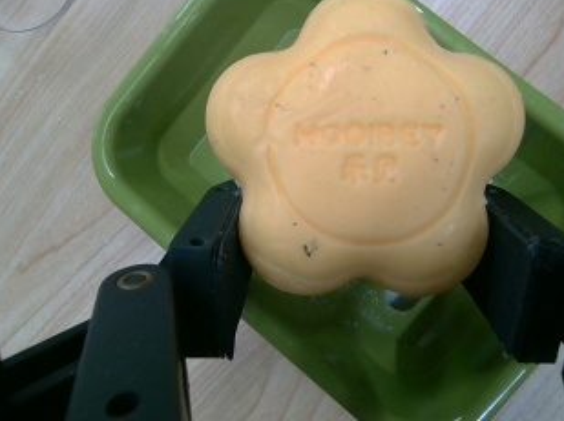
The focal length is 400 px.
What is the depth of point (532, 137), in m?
0.102
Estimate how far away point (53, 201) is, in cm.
14.5
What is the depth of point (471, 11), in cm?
13.3
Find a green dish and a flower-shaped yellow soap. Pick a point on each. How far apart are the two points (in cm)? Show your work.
Green dish: at (415, 363), depth ≈ 11.3 cm
Flower-shaped yellow soap: at (365, 123), depth ≈ 6.3 cm
Gap across the image ≈ 6.2 cm
Depth gap = 11.3 - 6.3 = 5.0 cm
Straight-line distance = √(gap across the image² + depth gap²) = √(6.2² + 5.0²) = 8.0 cm
